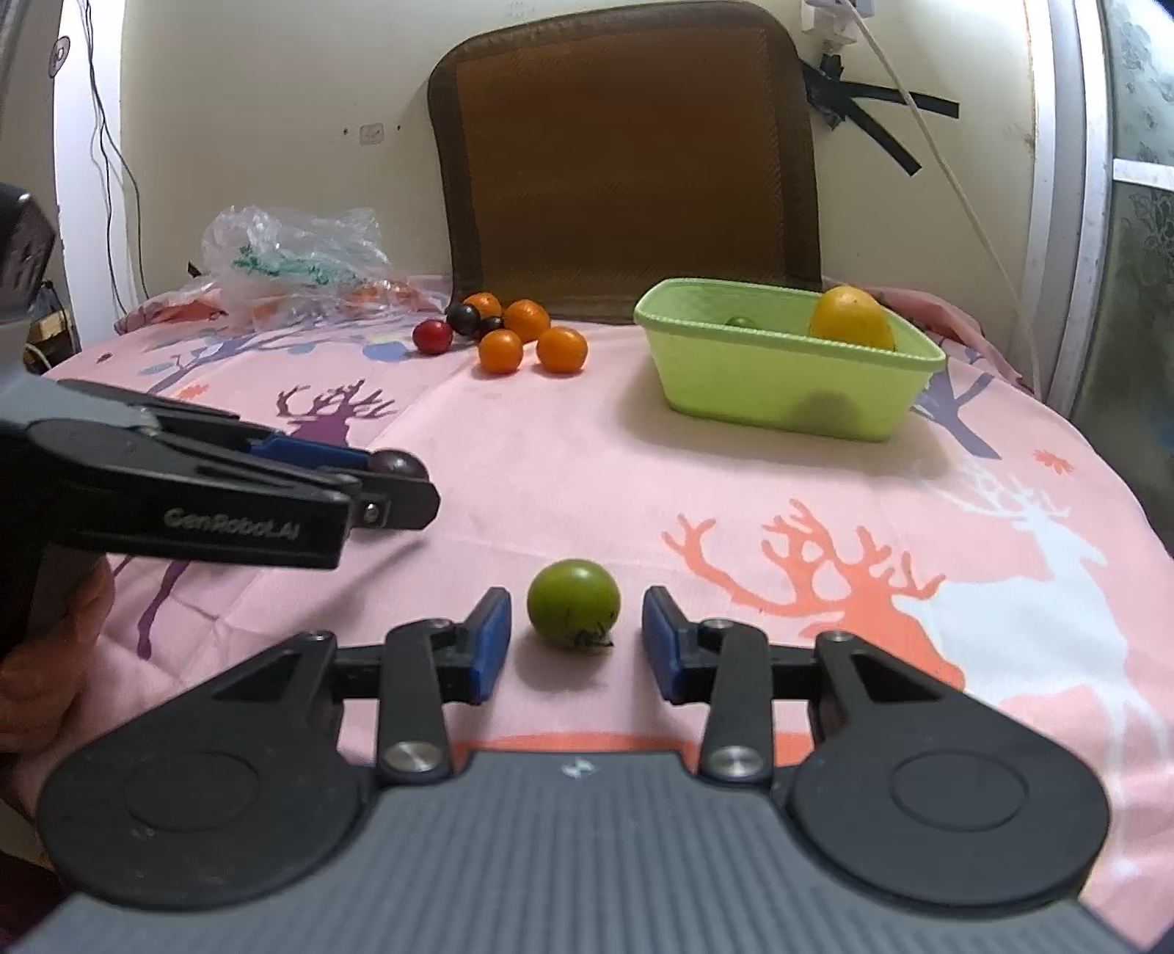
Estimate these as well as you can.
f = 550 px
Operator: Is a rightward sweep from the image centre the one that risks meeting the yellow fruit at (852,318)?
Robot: Yes
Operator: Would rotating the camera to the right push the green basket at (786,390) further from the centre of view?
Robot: No
